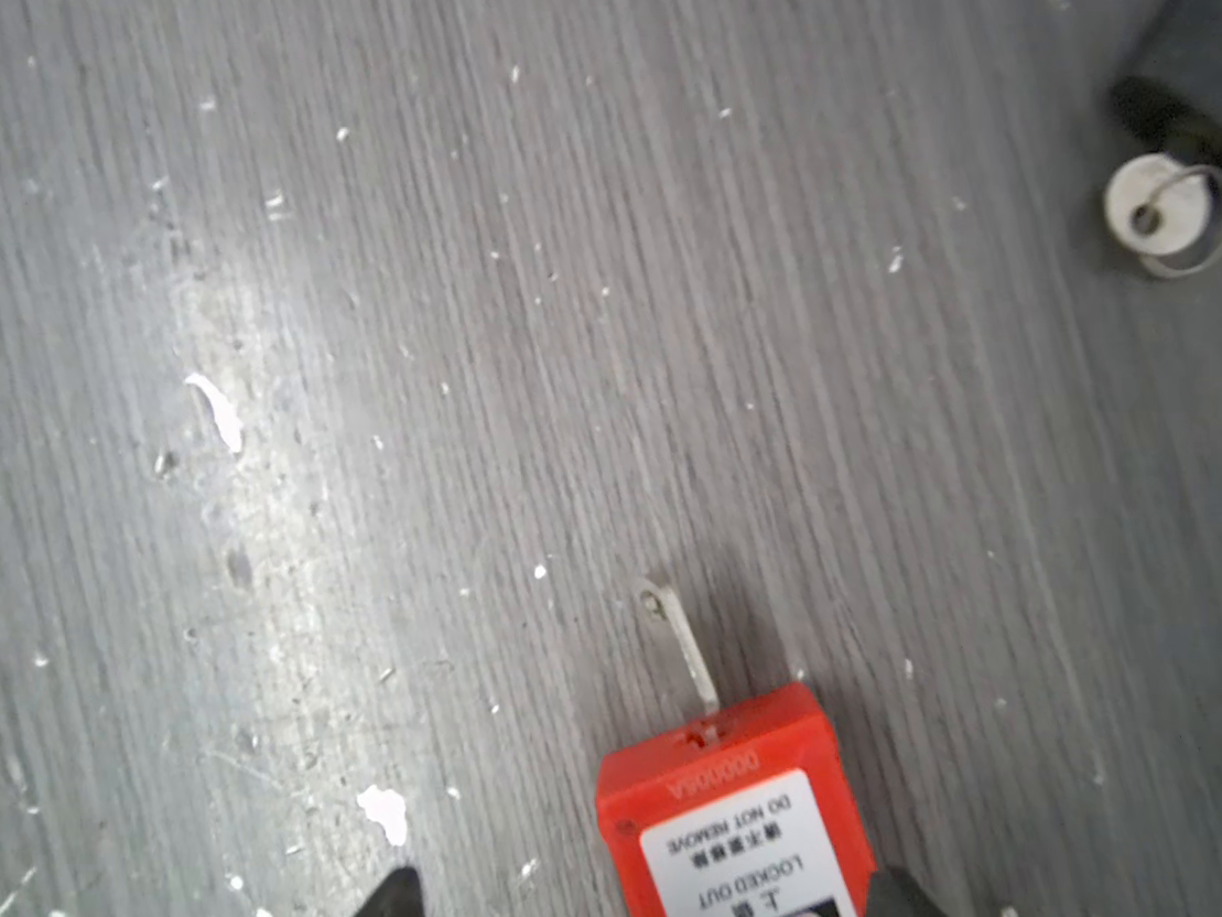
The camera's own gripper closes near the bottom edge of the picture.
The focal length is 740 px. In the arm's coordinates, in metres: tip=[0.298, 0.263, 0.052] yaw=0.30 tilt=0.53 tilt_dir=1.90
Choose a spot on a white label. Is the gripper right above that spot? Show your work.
White label: at (741, 902)
Where the gripper would land: (643, 838)
Error right in the picture ≈ 0.015 m
Error up in the picture ≈ -0.010 m
Picture right, in the arm's axes = (cos(yaw), sin(yaw)) = (cos(0.30), sin(0.30)) = (0.955, 0.296)
Picture up, in the arm's axes = (-sin(yaw), cos(yaw)) = (-0.296, 0.955)
Move = error right · picture right + error up · picture up = 0.015 · (0.955, 0.296) + (-0.010) · (-0.296, 0.955) = (0.017, -0.005) m
Target = tip + move = (0.298, 0.263) + (0.017, -0.005) = (0.315, 0.258) m
Distance to move = √(0.017² + (-0.005)²) = 0.018 m
Lined up (within 0.02 m)? 0.018 < 0.02, so yes
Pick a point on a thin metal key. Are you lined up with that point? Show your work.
Thin metal key: at (680, 643)
Where the gripper would land: (643, 838)
Error right in the picture ≈ 0.007 m
Error up in the picture ≈ 0.025 m
Picture right, in the arm's axes = (cos(yaw), sin(yaw)) = (cos(0.30), sin(0.30)) = (0.955, 0.296)
Picture up, in the arm's axes = (-sin(yaw), cos(yaw)) = (-0.296, 0.955)
Move = error right · picture right + error up · picture up = 0.007 · (0.955, 0.296) + 0.025 · (-0.296, 0.955) = (-0.001, 0.026) m
Target = tip + move = (0.298, 0.263) + (-0.001, 0.026) = (0.297, 0.289) m
Distance to move = √((-0.001)² + 0.026²) = 0.026 m
Lined up (within 0.02 m)? 0.026 ≥ 0.02, so no
